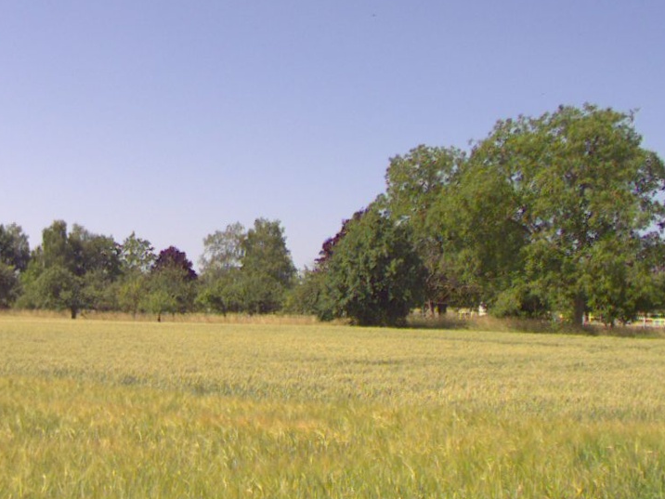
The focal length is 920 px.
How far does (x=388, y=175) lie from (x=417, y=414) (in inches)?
2822

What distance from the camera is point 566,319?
60.9 meters

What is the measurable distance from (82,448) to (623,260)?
54.8m

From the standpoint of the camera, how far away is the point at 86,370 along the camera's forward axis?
67.2 ft

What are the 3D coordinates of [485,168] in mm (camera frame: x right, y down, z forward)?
(9429, -4942, 64511)

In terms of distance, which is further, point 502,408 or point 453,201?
point 453,201

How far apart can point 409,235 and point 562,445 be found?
191ft

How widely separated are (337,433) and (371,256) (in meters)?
53.4

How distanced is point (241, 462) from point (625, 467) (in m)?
3.43

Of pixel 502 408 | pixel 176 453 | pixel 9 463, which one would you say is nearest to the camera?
pixel 9 463

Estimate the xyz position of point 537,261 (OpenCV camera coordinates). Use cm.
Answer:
(1225, 86, 6263)

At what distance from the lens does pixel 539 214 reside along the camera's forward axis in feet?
227

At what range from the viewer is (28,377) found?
61.5 ft

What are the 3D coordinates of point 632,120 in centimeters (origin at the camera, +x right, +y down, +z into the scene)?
(1792, -755, 6448)

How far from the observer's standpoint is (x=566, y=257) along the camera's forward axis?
64.8 metres

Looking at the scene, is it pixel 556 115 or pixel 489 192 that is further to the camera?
pixel 556 115

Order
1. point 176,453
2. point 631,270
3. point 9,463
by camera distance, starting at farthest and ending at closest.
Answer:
point 631,270
point 176,453
point 9,463

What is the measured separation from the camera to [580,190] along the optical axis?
62.7m

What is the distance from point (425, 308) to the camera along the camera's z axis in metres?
79.4

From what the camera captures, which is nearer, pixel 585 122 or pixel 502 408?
pixel 502 408

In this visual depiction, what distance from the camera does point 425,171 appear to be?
83947 millimetres

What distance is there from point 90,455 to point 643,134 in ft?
206

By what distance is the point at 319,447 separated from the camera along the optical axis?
980 cm
